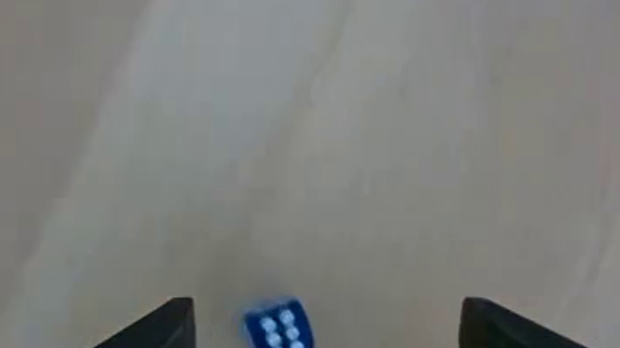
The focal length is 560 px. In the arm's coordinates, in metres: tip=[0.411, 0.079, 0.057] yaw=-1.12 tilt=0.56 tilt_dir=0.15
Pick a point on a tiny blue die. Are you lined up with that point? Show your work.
Tiny blue die: at (282, 334)
Where the gripper would land: (284, 326)
Offset right in the picture ≈ -0.001 m
Offset up in the picture ≈ -0.003 m
Picture right, in the arm's axes = (cos(yaw), sin(yaw)) = (cos(-1.12), sin(-1.12)) = (0.436, -0.900)
Picture up, in the arm's axes = (-sin(yaw), cos(yaw)) = (0.900, 0.436)
Move = offset right × picture right + offset up × picture up = -0.001 × (0.436, -0.900) + (-0.003) × (0.900, 0.436) = (-0.003, 0.000) m
Goal = tip + move = (0.411, 0.079) + (-0.003, 0.000) = (0.408, 0.079) m
Length of the move = √((-0.003)² + 0.000²) = 0.003 m
Lined up (within 0.02 m)? 0.003 < 0.02, so yes
